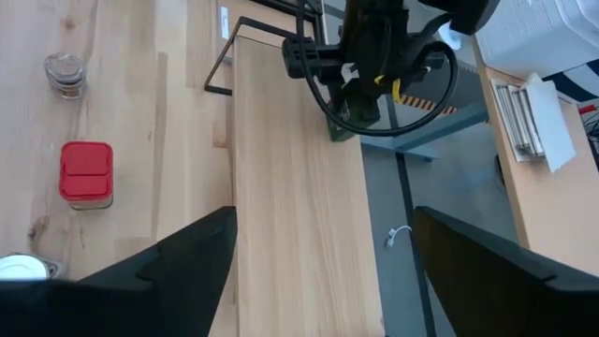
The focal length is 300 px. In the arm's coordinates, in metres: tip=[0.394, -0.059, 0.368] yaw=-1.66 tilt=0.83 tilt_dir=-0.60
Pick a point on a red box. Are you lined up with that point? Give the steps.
Red box: at (86, 155)
Going straight down, the gripper lands at: (179, 259)
Gap right in the image ≈ -0.123 m
Gap up in the image ≈ 0.103 m
Image right, in the arm's axes = (cos(yaw), sin(yaw)) = (cos(-1.66), sin(-1.66)) = (-0.089, -0.996)
Image up, in the arm's axes = (-sin(yaw), cos(yaw)) = (0.996, -0.089)
Move = gap right * image right + gap up * image up = -0.123 * (-0.089, -0.996) + 0.103 * (0.996, -0.089) = (0.114, 0.113) m
Goal = tip + move = (0.394, -0.059) + (0.114, 0.113) = (0.508, 0.054) m
Length of the move = sqrt(0.114^2 + 0.113^2) = 0.161 m
Lined up (within 0.02 m)? 0.161 >= 0.02, so no
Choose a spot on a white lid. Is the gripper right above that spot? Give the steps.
White lid: at (21, 267)
Going straight down, the gripper lands at: (179, 259)
Gap right in the image ≈ -0.145 m
Gap up in the image ≈ -0.015 m
Image right, in the arm's axes = (cos(yaw), sin(yaw)) = (cos(-1.66), sin(-1.66)) = (-0.089, -0.996)
Image up, in the arm's axes = (-sin(yaw), cos(yaw)) = (0.996, -0.089)
Move = gap right * image right + gap up * image up = -0.145 * (-0.089, -0.996) + (-0.015) * (0.996, -0.089) = (-0.002, 0.146) m
Goal = tip + move = (0.394, -0.059) + (-0.002, 0.146) = (0.392, 0.087) m
Length of the move = sqrt((-0.002)^2 + 0.146^2) = 0.146 m
Lined up (within 0.02 m)? 0.146 >= 0.02, so no
